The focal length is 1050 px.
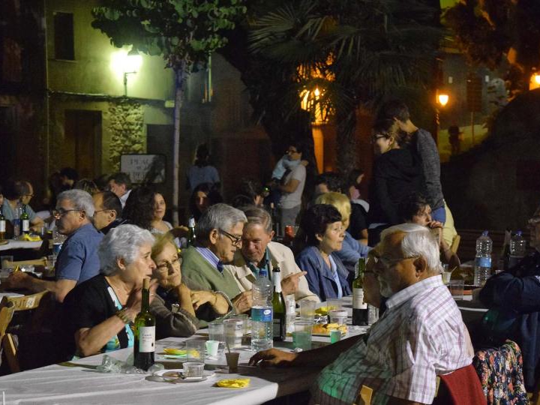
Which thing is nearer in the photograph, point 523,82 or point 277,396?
point 277,396

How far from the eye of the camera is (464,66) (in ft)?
89.5

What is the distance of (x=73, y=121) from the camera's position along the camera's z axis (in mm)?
24595

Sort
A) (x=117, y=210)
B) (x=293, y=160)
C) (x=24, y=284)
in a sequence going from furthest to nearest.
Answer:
(x=293, y=160) → (x=117, y=210) → (x=24, y=284)

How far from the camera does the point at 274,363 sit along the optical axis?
466cm

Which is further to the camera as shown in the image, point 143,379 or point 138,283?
point 138,283

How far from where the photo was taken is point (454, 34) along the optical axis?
1909cm

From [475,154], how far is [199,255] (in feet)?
49.2

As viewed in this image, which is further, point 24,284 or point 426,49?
point 426,49

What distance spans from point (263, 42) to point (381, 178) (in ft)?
27.5

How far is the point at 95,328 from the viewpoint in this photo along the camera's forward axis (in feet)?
15.9

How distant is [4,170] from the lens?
22.8 metres

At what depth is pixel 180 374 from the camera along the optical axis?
442 cm

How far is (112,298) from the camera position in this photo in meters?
5.09

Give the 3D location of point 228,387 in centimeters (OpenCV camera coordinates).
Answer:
(-17, 75, 425)

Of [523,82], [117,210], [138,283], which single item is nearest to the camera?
[138,283]

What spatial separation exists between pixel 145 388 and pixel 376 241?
477 centimetres

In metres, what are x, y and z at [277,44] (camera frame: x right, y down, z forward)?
(0.11, -2.51, 16.72)

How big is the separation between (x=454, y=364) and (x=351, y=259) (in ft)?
15.0

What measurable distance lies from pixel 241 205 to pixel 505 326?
3.64 m

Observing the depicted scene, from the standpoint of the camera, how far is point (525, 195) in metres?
20.1

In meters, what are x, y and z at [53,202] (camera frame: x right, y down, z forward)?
(-3.26, 0.01, 15.70)

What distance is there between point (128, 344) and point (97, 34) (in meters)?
20.1
